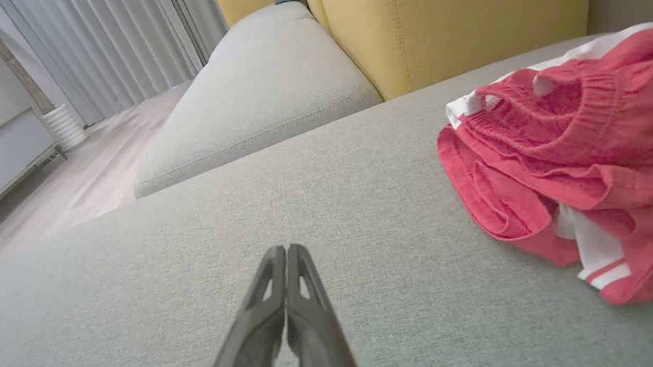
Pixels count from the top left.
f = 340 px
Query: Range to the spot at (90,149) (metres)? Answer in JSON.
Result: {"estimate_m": 2.77}
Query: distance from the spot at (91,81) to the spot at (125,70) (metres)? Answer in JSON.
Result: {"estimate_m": 0.41}
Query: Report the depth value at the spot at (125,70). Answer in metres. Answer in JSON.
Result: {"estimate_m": 3.56}
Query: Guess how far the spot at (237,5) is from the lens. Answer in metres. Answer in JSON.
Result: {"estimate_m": 2.65}
